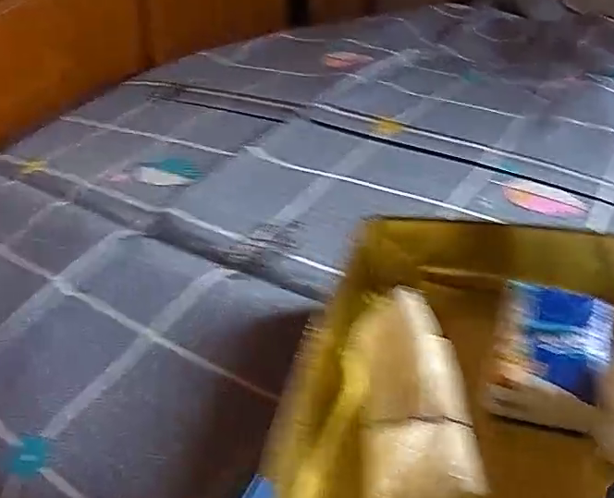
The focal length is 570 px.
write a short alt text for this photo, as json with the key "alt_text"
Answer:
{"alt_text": "a yellowish open container with a small blue and white pack inside, on a grey checked sheet"}
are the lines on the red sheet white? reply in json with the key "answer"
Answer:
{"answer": "the lines are white, but the sheet is grey, not red"}
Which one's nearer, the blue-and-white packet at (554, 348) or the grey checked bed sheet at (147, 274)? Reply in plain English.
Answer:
The blue-and-white packet at (554, 348) and the grey checked bed sheet at (147, 274) differ in depth, and the closer of them is the blue-and-white packet.
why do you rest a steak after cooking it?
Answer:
so it keeps its juices
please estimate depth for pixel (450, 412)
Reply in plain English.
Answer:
Along the camera's viewing axis, pixel (450, 412) is 23.6 cm out.
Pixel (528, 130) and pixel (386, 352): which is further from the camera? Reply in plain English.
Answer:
Of pixel (528, 130) and pixel (386, 352), the camera is farther from pixel (528, 130).
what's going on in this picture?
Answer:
a slightly blurry view of an open yellowish box or bag holding a blue and white pack, resting on a grey sheet with white lines and colourful little motifs.
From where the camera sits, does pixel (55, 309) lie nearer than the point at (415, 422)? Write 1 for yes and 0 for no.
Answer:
0
